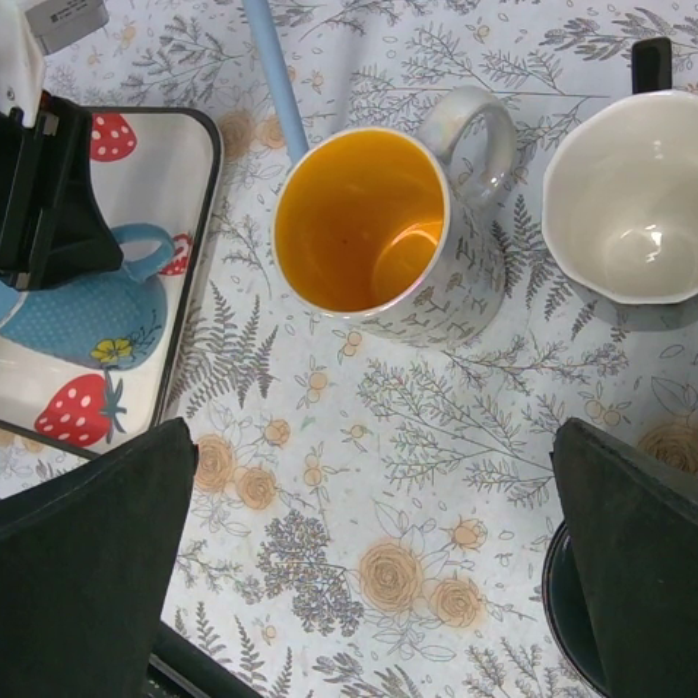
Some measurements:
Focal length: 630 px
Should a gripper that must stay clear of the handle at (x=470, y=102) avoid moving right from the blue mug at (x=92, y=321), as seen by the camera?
yes
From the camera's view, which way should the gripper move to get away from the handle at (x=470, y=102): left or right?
left
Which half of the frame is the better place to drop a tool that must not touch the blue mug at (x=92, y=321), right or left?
right
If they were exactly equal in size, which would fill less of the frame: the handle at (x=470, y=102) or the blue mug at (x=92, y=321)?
the blue mug
